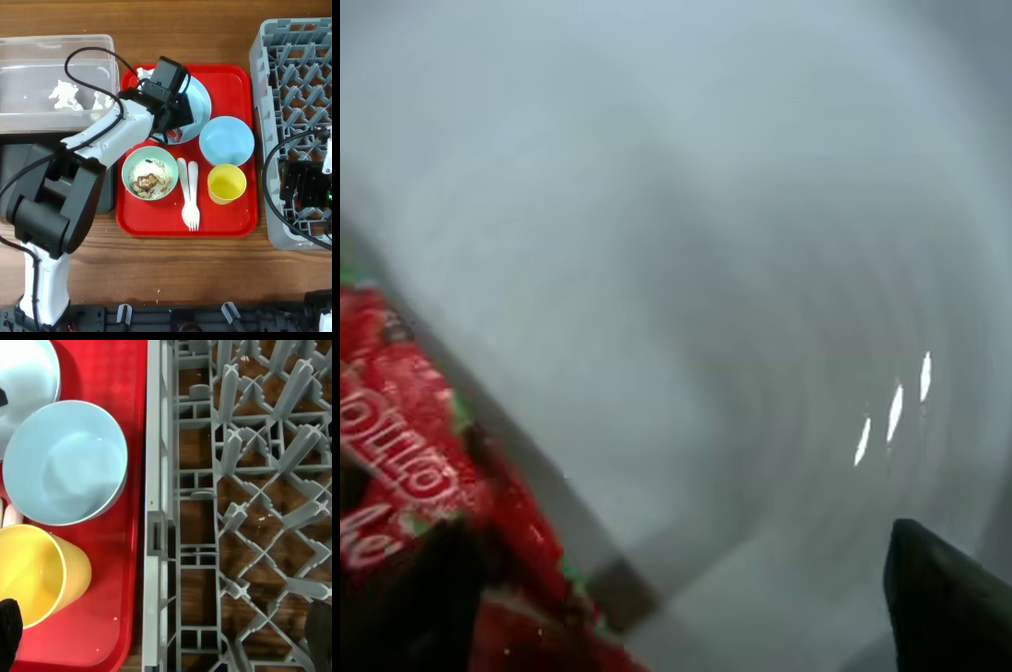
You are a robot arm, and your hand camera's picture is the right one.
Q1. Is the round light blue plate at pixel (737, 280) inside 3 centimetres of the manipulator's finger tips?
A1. no

